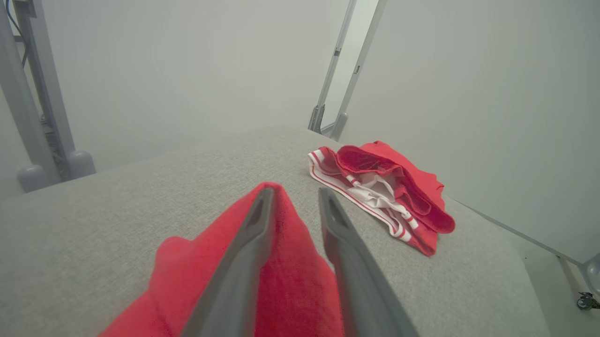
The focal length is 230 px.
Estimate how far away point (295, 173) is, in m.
0.31
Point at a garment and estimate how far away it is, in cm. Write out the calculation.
Position in the image: (367, 171)
Opposite edges: (338, 150), (450, 232)
Apparent size = √((450 - 338)² + (232 - 150)²) = 139 px
Real size ≈ 16.5 cm
Depth = focal length × real size / apparent size = 230 × 16.5 / 139 = 27.3 cm
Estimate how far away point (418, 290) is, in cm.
21.0
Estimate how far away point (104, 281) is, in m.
0.14
